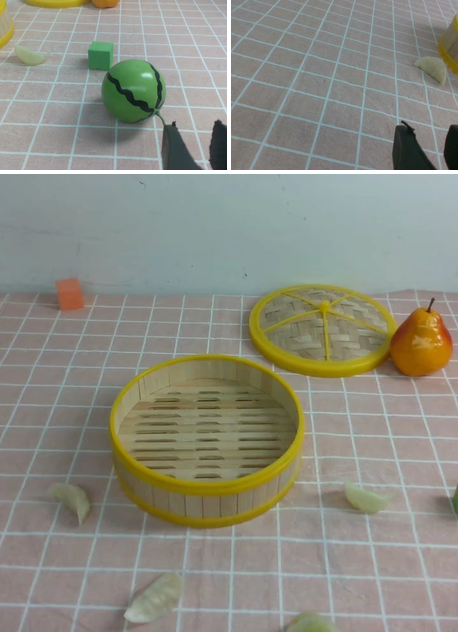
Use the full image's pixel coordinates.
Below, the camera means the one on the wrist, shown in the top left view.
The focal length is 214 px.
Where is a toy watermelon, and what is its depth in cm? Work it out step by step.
Location: (133, 90)
Endpoints: (101, 93), (165, 88)
Apparent size = sqrt((165 - 101)^2 + (93 - 88)^2) = 64 px
Actual size: about 7.2 cm
Depth = focal length * actual size / apparent size = 214 * 7.2 / 64 = 24.1 cm
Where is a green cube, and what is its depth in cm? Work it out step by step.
Location: (100, 55)
Endpoints: (99, 69), (101, 42)
Apparent size = sqrt((101 - 99)^2 + (69 - 42)^2) = 27 px
Actual size: about 4.4 cm
Depth = focal length * actual size / apparent size = 214 * 4.4 / 27 = 34.9 cm
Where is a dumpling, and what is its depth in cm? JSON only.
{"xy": [30, 56], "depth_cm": 35.4}
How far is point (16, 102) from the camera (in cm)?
29.7
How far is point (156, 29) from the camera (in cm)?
45.6
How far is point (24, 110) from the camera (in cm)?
28.7
